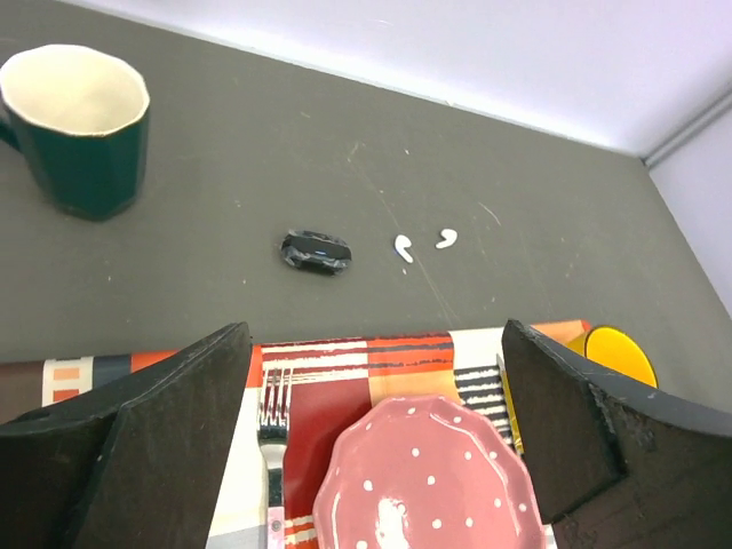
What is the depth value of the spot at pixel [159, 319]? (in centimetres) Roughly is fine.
35 centimetres from the camera.
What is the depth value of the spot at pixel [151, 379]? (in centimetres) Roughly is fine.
10 centimetres from the camera.
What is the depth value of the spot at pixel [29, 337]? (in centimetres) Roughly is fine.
31 centimetres from the camera.
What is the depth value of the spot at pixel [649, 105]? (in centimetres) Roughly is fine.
79 centimetres from the camera.
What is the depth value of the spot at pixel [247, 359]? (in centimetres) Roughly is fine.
15 centimetres from the camera.
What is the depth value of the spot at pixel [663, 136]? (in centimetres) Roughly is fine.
86 centimetres from the camera.
